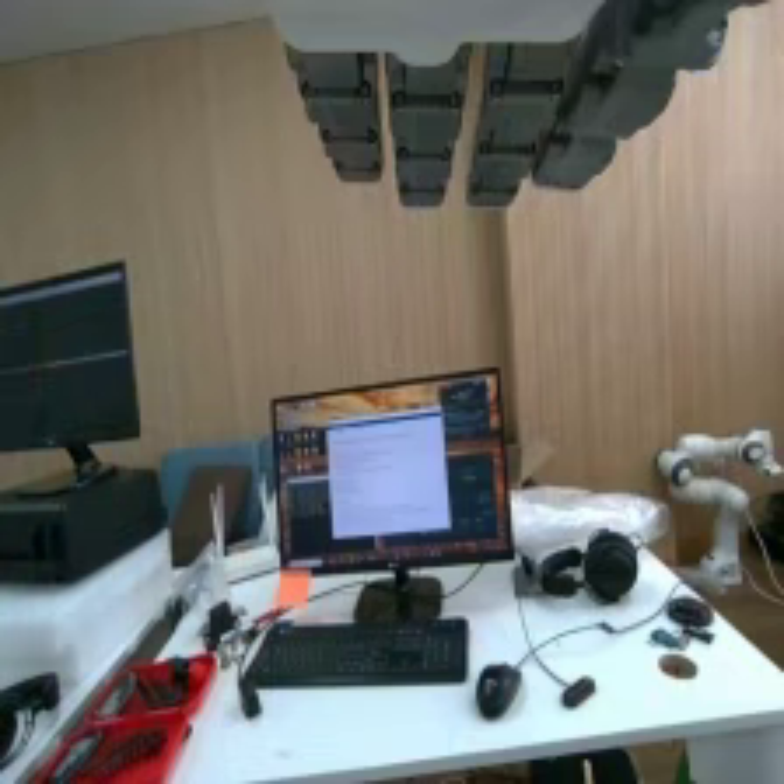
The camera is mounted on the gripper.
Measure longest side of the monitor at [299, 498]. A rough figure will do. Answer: I'd put the monitor at [299, 498] at 52 cm.
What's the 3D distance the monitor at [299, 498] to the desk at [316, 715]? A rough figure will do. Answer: The distance is about 38 cm.
